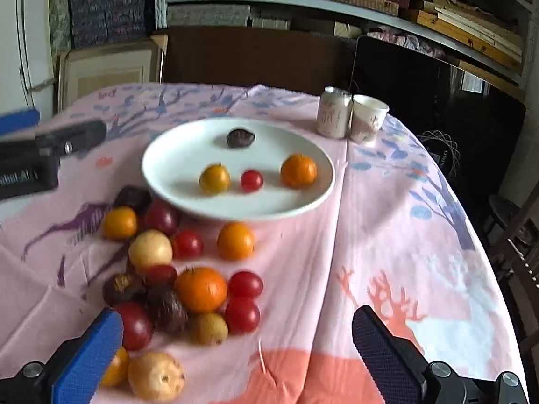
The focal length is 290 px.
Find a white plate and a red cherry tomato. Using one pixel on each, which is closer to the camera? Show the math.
White plate: at (175, 159), depth ≈ 40.6 cm
Red cherry tomato: at (242, 314), depth ≈ 22.2 cm
Comparison: 22.2 < 40.6
Closer to the camera: red cherry tomato
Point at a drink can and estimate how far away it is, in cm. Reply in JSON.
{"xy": [333, 116], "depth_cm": 48.7}
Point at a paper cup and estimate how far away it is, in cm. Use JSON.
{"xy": [370, 111], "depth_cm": 45.2}
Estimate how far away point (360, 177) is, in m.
0.414
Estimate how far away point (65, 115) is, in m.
0.574
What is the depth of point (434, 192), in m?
0.382
